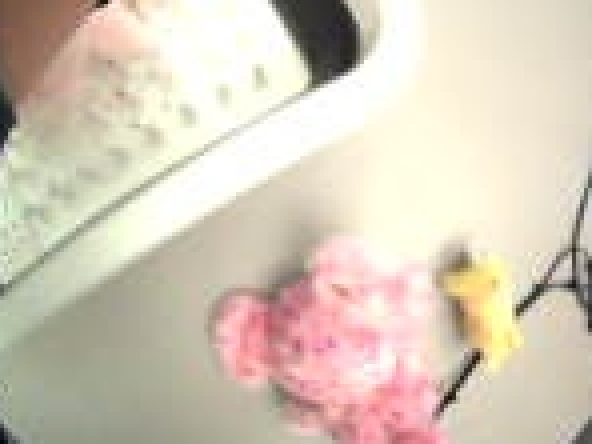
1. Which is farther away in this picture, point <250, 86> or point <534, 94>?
Point <534, 94>.
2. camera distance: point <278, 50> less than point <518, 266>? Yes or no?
Yes.
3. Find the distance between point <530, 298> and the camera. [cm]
~28.9 cm.
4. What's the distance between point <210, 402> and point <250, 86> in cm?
~25.4 cm.
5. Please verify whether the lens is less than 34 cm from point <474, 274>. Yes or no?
Yes.
